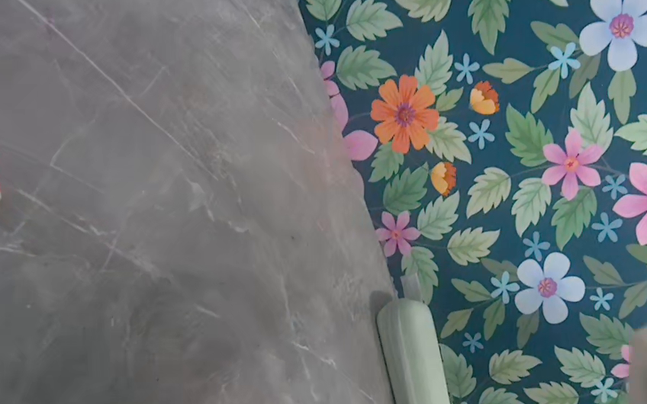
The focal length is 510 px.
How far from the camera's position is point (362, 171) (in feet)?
2.292

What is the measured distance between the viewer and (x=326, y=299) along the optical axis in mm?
464

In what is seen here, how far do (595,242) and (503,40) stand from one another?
0.254 meters

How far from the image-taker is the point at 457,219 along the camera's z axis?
654mm

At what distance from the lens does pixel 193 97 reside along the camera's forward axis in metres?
0.400

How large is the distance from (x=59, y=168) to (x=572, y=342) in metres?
0.580

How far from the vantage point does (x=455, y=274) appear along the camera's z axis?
66.2cm

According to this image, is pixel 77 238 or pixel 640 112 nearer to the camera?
pixel 77 238

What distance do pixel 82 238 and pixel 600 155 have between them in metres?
0.537

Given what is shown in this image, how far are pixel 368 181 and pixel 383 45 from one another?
0.522 ft

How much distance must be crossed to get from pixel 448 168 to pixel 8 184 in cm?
49.3

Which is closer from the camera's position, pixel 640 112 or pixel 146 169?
pixel 146 169

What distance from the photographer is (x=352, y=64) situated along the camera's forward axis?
0.687 m

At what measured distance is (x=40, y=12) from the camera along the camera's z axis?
312 mm

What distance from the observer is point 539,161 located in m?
0.604

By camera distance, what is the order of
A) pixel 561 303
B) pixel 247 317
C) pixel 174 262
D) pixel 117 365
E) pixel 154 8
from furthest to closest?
pixel 561 303
pixel 154 8
pixel 247 317
pixel 174 262
pixel 117 365

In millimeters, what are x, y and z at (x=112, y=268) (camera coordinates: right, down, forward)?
(-104, 34, 286)

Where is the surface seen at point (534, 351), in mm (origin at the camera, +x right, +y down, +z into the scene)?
(280, 186, 626)

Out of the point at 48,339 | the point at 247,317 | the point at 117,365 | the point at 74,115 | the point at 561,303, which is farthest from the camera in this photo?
the point at 561,303

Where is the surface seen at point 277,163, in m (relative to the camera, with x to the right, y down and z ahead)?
(-0.036, -0.028, 0.472)

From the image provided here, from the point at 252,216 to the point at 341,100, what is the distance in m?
0.327

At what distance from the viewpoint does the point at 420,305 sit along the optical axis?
0.548 m

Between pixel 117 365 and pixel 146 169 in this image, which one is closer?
pixel 117 365
